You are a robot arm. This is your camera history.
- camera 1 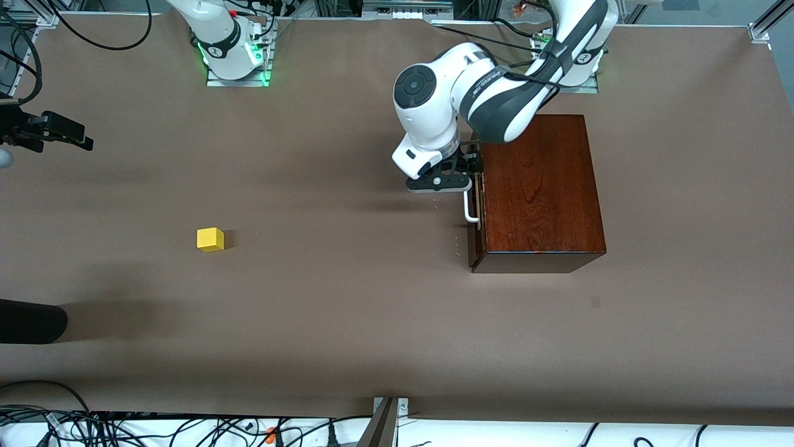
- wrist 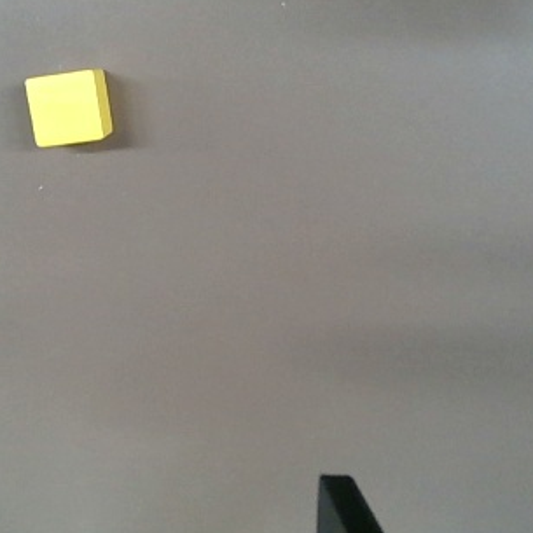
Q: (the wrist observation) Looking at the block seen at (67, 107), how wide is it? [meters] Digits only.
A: 0.058
